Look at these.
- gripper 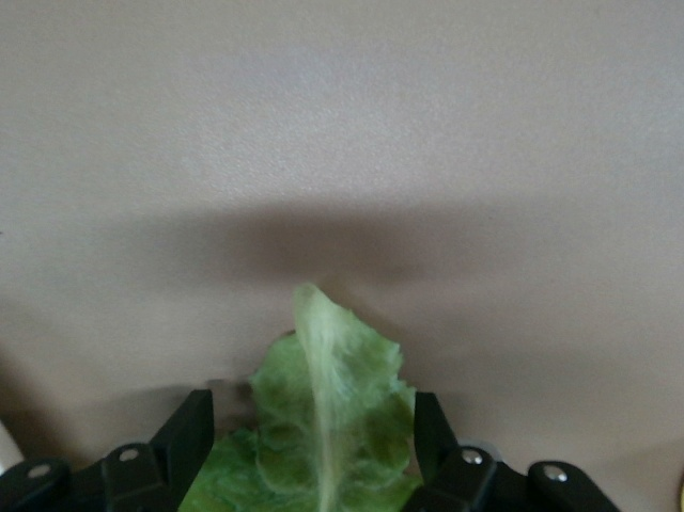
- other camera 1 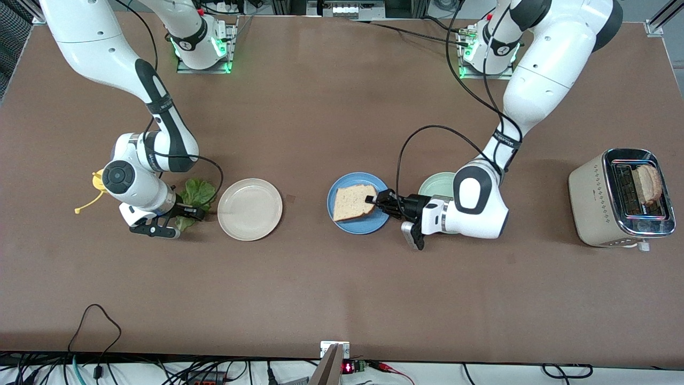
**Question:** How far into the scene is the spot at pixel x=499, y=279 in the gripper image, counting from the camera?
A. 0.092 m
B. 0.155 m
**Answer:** B

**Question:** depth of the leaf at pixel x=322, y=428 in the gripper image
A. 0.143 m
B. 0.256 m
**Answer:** A

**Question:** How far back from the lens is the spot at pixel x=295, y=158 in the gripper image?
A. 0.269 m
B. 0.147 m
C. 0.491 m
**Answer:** B

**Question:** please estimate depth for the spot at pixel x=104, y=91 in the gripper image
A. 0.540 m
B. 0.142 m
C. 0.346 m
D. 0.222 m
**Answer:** B

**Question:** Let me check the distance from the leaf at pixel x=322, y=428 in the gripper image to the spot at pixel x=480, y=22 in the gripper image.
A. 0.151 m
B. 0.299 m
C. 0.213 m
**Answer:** A

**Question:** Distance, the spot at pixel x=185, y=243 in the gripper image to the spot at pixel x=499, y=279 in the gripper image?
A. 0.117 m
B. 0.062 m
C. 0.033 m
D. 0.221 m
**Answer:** A

